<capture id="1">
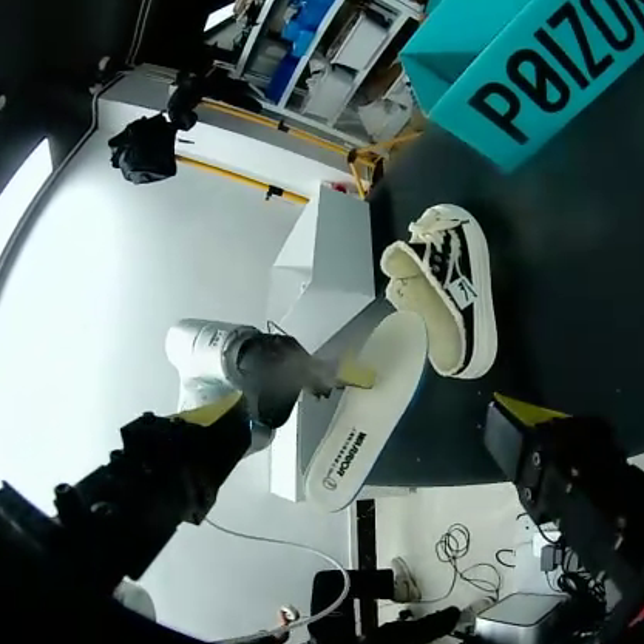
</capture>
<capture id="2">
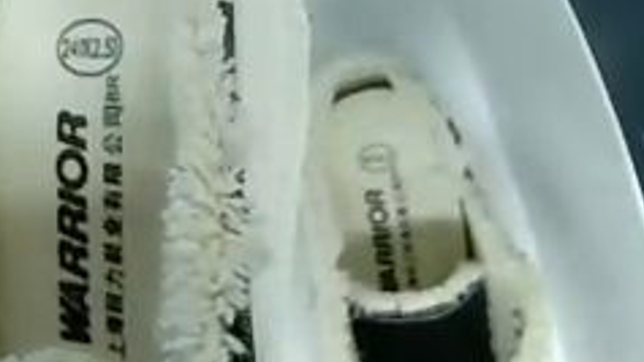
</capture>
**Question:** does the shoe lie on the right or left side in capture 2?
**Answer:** right

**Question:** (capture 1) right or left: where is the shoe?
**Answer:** right

